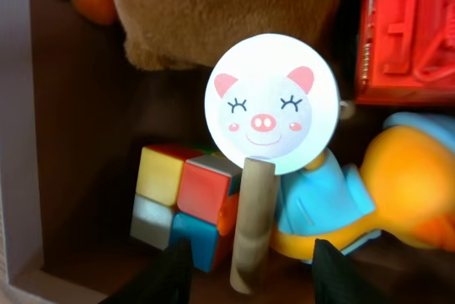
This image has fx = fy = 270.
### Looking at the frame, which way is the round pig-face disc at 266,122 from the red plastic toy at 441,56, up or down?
Down.

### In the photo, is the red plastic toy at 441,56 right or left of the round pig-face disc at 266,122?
Right.

